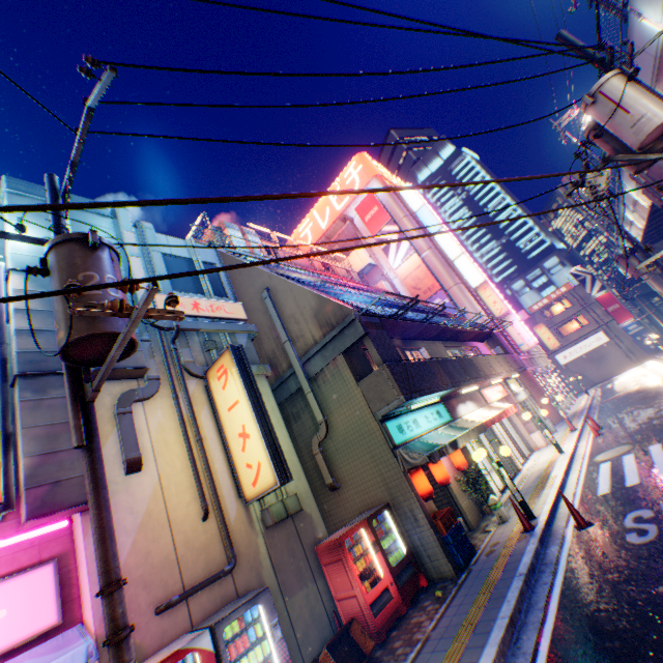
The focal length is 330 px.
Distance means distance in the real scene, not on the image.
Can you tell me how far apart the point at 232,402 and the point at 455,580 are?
6.85 m

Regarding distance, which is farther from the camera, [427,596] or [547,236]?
[547,236]

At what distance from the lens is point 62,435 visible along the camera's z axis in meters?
5.77

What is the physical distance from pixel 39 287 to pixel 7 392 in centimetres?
236

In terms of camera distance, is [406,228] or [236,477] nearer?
[236,477]

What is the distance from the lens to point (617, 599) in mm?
5090

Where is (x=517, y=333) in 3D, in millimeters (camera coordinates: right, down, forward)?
(15733, 131, 28047)

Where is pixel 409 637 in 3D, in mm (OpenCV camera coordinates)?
(1547, 6056, 6559)

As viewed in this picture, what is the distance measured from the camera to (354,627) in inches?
266

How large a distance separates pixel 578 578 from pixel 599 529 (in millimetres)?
1926

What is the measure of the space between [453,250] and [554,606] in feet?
98.6

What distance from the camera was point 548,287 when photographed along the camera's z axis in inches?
2771

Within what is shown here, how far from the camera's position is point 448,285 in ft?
99.3

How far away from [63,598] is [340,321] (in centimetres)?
852

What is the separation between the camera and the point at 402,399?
368 inches

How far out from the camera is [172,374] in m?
8.12

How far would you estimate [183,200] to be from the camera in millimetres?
2254

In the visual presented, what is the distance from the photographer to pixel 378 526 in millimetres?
8898

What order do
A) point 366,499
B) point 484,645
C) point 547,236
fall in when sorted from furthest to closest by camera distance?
point 547,236
point 366,499
point 484,645

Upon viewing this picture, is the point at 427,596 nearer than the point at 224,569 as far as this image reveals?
No

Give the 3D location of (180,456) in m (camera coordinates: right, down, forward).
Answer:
(-3.33, 2.76, 7.32)

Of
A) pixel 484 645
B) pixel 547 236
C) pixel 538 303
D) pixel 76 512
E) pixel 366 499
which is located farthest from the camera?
pixel 547 236

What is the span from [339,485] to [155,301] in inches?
305
